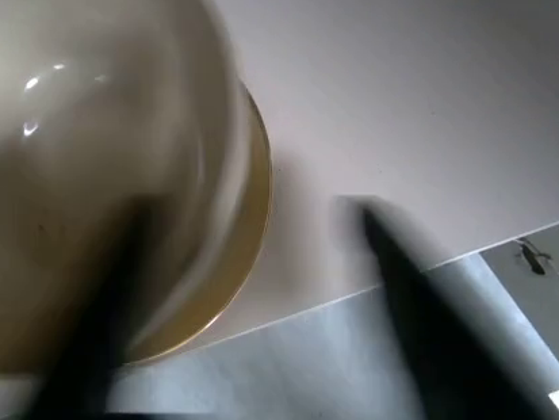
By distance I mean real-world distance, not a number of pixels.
the spot at pixel (317, 229) distance from the spot at pixel (383, 176) - 3.6 centimeters
the spot at pixel (427, 86) distance from the spot at pixel (303, 165) - 6.3 centimeters
the spot at pixel (276, 8) distance from the spot at pixel (391, 161) - 9.1 centimeters
the spot at pixel (383, 176) z distance from camera - 19.8 centimeters
the spot at pixel (276, 8) z distance from camera - 21.4 centimeters
